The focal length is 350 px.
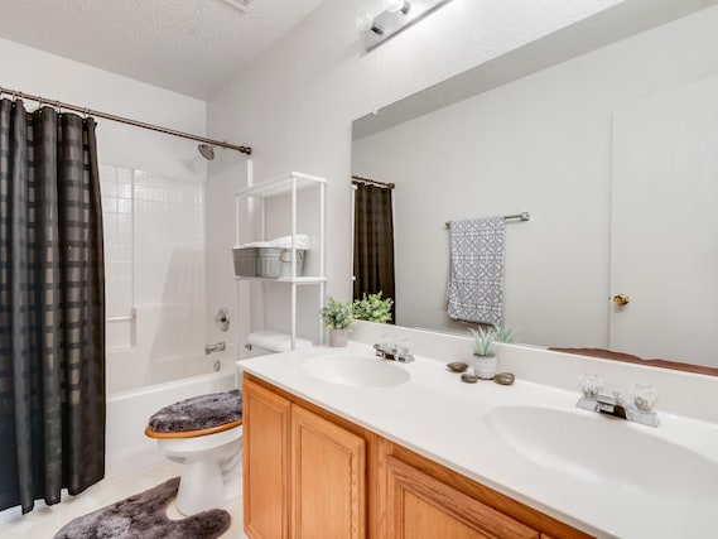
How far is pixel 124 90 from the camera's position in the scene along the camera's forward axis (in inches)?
92.4

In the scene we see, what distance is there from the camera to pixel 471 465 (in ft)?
2.04

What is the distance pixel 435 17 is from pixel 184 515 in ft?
7.69

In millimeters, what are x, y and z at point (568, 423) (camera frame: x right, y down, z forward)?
(496, 366, 828)

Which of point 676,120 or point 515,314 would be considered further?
point 515,314

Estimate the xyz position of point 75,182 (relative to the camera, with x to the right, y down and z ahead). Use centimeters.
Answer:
(-143, -44, 173)

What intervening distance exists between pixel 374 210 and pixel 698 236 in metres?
1.05

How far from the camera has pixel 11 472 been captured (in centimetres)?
157

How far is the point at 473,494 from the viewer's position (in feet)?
2.10

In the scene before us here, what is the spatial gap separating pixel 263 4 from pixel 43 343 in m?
1.96

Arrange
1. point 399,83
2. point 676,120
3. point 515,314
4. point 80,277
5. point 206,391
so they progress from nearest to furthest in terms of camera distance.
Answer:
1. point 676,120
2. point 515,314
3. point 399,83
4. point 80,277
5. point 206,391

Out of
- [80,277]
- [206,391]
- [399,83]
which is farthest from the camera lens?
[206,391]

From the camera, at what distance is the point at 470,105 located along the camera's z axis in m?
1.23

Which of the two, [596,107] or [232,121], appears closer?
[596,107]

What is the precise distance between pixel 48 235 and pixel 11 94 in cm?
66

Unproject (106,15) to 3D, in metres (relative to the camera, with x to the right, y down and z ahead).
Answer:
(-1.30, -1.30, 1.76)

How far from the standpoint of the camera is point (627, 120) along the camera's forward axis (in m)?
0.91

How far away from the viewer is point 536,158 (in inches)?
42.1

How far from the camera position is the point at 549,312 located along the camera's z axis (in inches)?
41.8

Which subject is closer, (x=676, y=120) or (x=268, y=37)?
(x=676, y=120)

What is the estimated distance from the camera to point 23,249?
5.23 ft

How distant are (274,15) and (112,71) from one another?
128 cm

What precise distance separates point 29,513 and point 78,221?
4.59 ft
